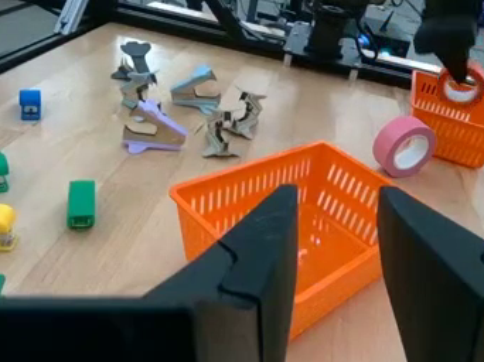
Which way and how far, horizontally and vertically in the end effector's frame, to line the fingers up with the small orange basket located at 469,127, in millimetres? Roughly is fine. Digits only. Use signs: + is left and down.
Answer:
(-180, 123)
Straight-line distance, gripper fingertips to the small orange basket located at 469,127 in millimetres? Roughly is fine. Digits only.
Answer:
444
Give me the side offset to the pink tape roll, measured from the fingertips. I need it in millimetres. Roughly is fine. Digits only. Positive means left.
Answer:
-95
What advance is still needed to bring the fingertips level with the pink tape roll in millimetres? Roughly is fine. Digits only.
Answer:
323
